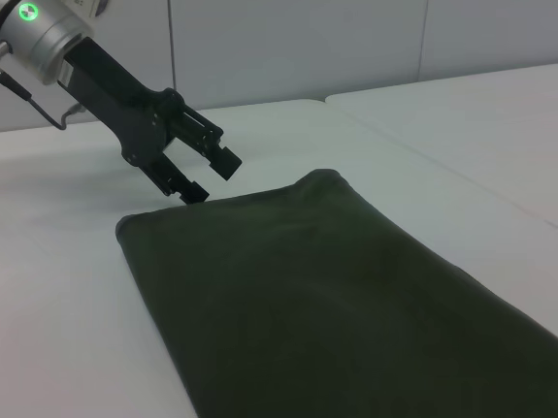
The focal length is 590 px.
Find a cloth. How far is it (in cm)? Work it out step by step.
Pixel: (298, 308)
Edge pixels: (142, 295), (494, 295)
Span in the image = 494 - 142 = 352 px
Real span: about 23.8 cm
Distance = focal length * real span / span in the image = 590 * 23.8 / 352 = 39.9 cm
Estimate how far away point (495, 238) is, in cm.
47.4
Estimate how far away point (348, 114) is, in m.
0.770
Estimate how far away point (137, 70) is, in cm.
75.3
